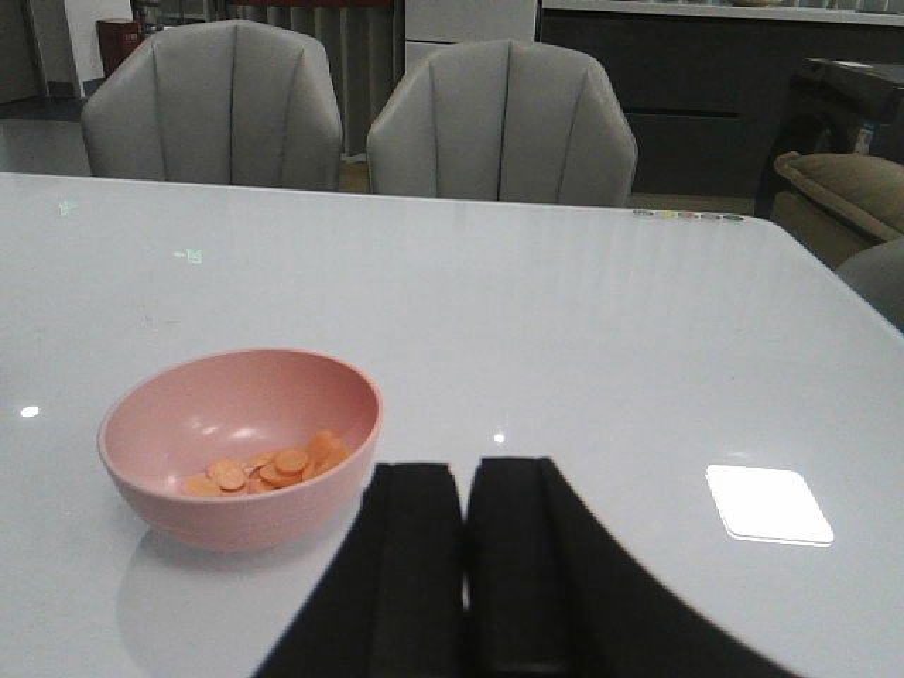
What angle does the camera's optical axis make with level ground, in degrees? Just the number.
28

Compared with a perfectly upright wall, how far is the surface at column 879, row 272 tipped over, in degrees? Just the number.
38

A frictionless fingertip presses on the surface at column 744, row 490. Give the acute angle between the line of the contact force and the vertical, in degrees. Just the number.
1

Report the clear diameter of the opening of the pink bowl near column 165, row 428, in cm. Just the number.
13.3

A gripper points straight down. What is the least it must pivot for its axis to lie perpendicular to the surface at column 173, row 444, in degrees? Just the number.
52

